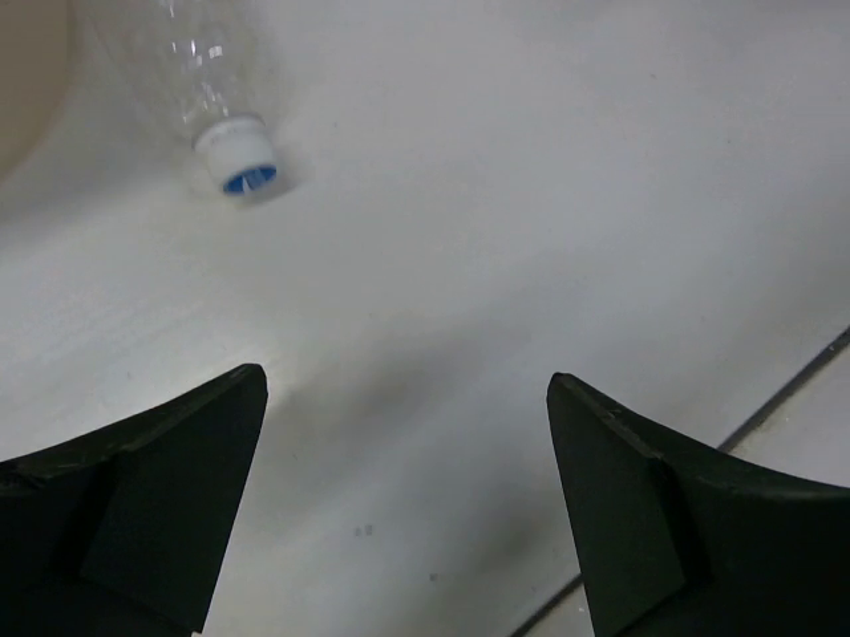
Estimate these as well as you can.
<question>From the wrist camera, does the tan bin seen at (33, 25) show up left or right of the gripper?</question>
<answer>It's left for the tan bin.</answer>
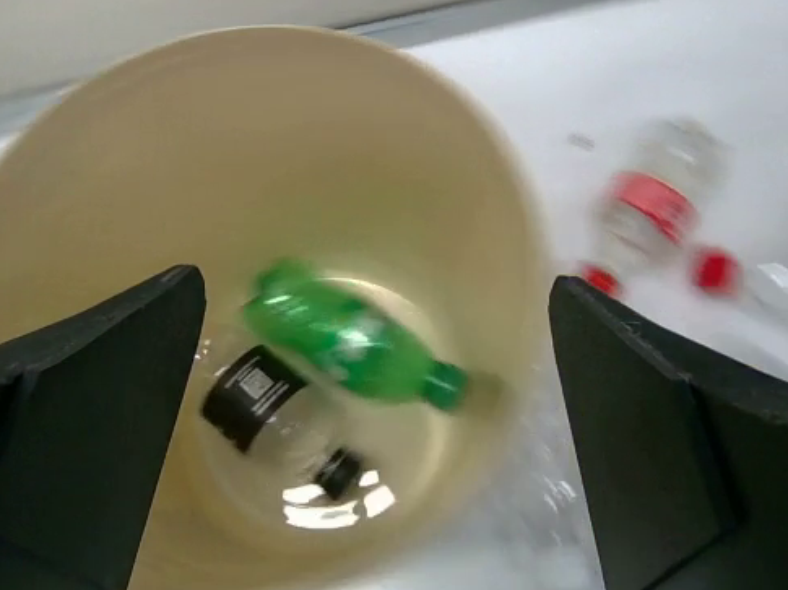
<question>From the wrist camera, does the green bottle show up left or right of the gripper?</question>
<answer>It's left for the green bottle.</answer>
